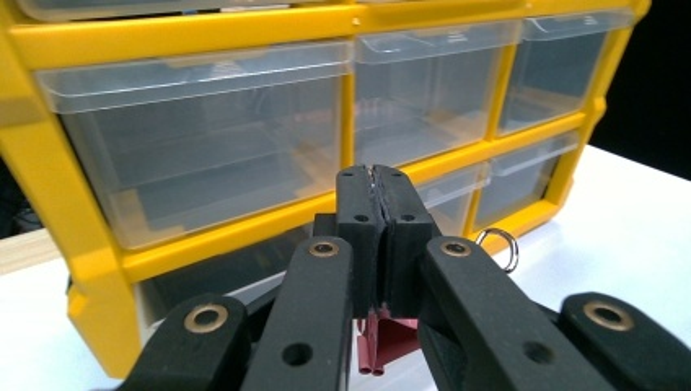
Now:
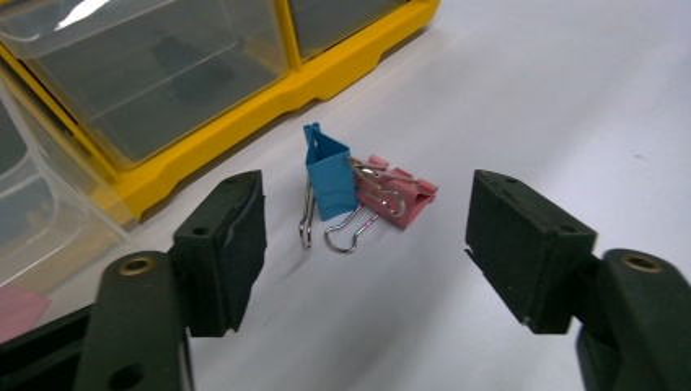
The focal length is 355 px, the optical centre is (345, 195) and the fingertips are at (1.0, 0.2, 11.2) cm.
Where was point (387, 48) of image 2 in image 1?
[522, 231]
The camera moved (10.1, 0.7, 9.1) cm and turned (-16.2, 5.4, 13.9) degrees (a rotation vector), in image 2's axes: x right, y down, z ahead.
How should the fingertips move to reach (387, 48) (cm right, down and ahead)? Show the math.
Match in image 1: (522, 231)
Lens distortion: small
Corrected for the turn = (522, 231) rotated by (16.2, -5.4, -13.9) degrees = (478, 92)
Shift in x = 478 - 387 = 91 px
Pixels from centre = 478 - 345 = 133 px
Depth = (focal length * move right - pixels from centre * move ahead) / shift = (355 * 10.1 - 133 * 9.1) / 91 = (3585.5 - 1210.3) / 91 = 2375.2 / 91 = 26.1 cm
Right of the camera: about 3.1 cm
Down from the camera: about -11.0 cm
From the fingertips = (right, down, depth) - fingertips = (3.1, -11.0, 26.1) - (1.0, 0.2, 11.2) = (2.1, -11.2, 14.9) cm
Between the fingers? no
